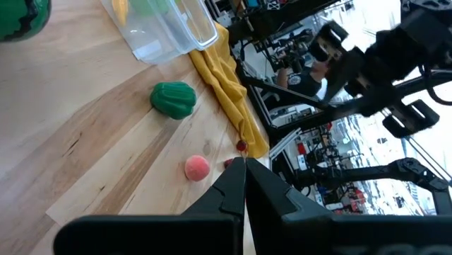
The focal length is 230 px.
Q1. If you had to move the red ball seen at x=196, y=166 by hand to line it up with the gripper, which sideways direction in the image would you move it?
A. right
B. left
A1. A

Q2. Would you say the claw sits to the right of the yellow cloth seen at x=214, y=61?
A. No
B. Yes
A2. B

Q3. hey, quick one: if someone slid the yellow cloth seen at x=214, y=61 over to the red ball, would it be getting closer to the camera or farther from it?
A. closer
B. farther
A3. A

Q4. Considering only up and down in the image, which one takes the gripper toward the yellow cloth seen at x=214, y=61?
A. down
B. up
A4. B

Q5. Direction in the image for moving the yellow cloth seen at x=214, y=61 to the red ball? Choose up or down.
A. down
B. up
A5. A

